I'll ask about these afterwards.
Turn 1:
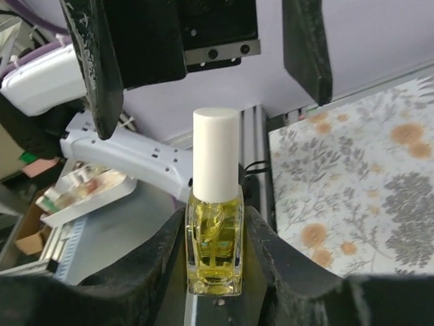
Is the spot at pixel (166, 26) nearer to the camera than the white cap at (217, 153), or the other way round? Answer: Closer: the white cap at (217, 153)
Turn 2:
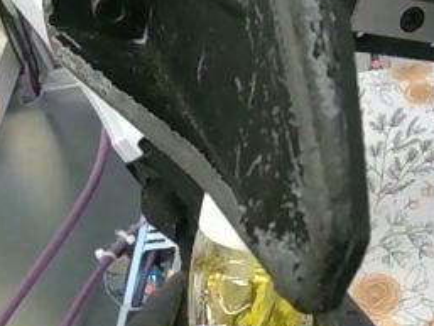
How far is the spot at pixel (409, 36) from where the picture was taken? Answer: Maybe 16.2 cm.
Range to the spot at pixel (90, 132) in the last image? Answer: Roughly 75.8 cm.
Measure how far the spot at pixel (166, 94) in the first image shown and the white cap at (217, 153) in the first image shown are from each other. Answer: Close to 69.6 cm.
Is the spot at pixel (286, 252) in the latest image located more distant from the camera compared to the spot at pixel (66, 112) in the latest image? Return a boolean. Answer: False
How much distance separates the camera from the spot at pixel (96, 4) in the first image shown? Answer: Looks like 16.1 cm.
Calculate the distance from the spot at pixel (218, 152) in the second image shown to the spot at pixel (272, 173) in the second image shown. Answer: Around 1.7 cm, point to point.
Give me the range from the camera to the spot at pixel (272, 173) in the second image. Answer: Around 7.9 cm.
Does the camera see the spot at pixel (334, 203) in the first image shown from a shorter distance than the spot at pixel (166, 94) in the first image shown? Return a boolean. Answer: True
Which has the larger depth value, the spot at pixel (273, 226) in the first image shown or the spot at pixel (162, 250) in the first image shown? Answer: Farther: the spot at pixel (273, 226) in the first image shown
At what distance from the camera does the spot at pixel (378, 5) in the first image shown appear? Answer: 61.1 cm.
